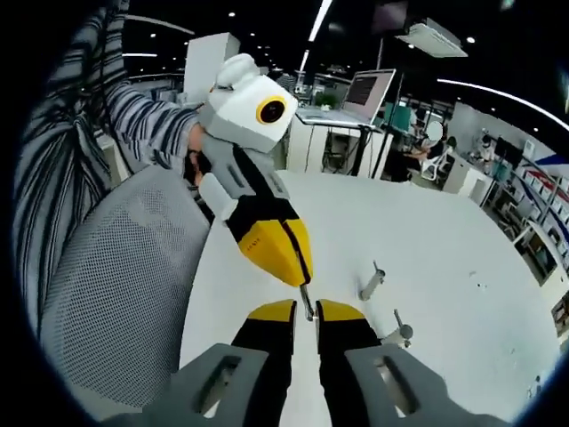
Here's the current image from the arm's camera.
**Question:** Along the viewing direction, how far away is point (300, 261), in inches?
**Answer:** Point (300, 261) lies at roughly 4.9 in from the camera.

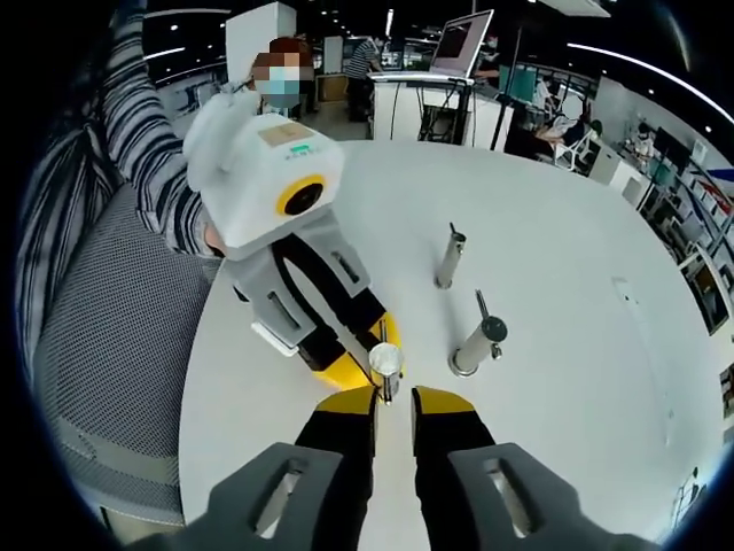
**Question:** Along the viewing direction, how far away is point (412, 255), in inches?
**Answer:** Point (412, 255) lies at roughly 10.7 in from the camera.

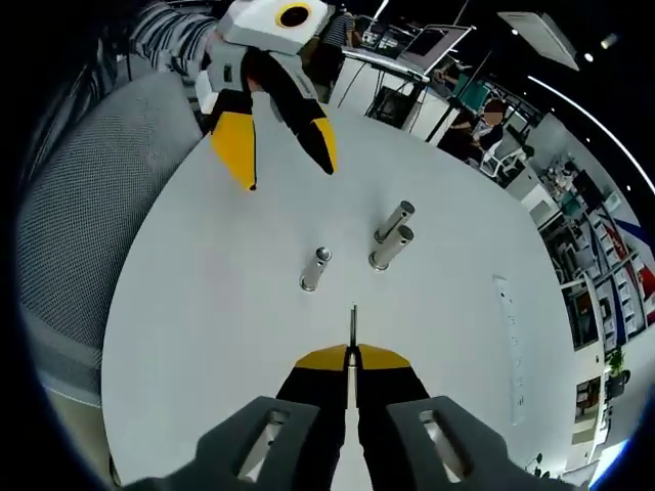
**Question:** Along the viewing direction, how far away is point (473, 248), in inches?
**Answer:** Point (473, 248) lies at roughly 14.4 in from the camera.

